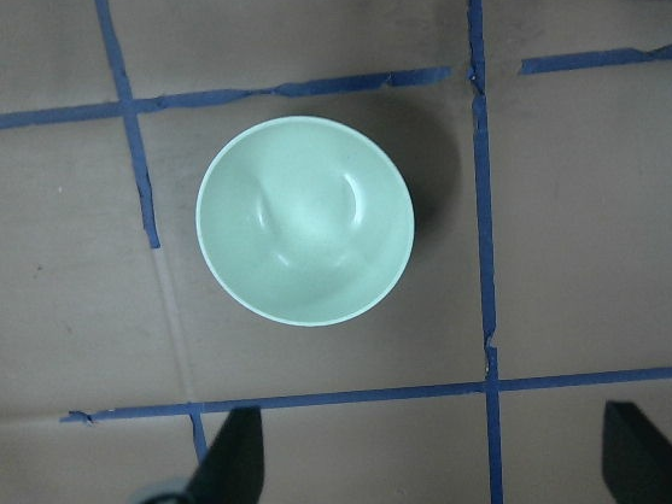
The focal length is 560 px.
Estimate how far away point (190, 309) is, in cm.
42.1
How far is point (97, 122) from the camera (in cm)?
38.1
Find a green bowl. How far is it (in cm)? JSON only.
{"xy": [304, 207], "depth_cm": 39.3}
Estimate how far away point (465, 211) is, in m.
0.40
